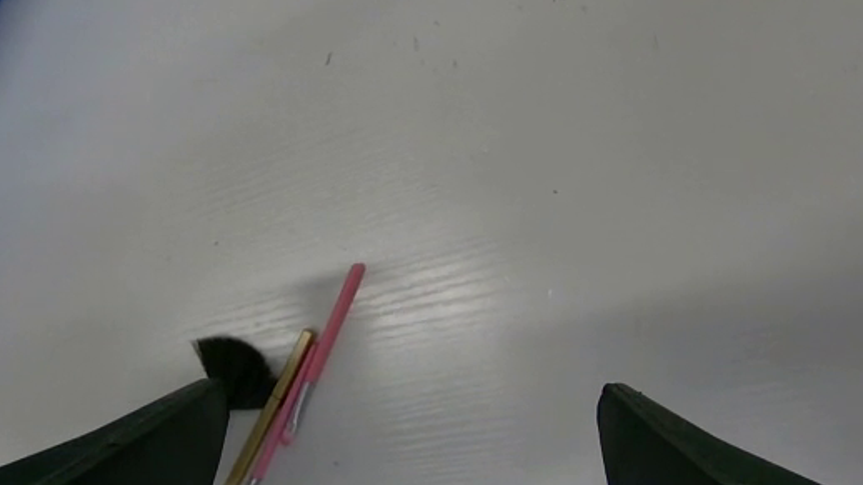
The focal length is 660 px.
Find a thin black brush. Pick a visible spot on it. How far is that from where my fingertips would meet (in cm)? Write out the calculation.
Where the fingertips would meet: at (408, 397), depth ~ 14.9 cm
Thin black brush: at (232, 360), depth ~ 35.3 cm
Ahead = object depth - fingertip depth = 35.3 - 14.9 = 20.4 cm
Right of the fingertips ~ -10.3 cm
Down from the fingertips ~ 0.7 cm
Distance = sqrt(ahead**2 + right**2 + down**2) = sqrt(20.4**2 + (-10.3)**2 + 0.7**2) = 22.9 cm
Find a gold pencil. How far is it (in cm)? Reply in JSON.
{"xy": [255, 442], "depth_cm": 35.2}
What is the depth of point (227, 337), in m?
0.356
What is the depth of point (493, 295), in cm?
31.9
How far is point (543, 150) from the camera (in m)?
0.310
